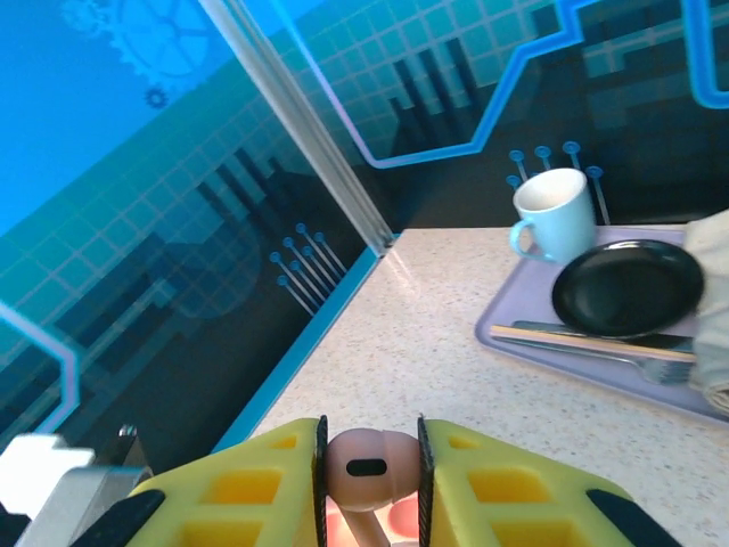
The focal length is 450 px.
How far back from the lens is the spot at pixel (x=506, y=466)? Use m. Approximately 0.070 m.
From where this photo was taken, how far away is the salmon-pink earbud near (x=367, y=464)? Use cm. It's about 8.1 cm away.
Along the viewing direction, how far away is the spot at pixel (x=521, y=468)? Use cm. Close to 6.9 cm.
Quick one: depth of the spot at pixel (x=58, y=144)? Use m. Depth: 0.553 m.
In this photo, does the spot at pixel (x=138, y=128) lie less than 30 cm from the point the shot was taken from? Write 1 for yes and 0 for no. 0
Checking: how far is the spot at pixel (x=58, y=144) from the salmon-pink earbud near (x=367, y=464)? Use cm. Roughly 64.2 cm.
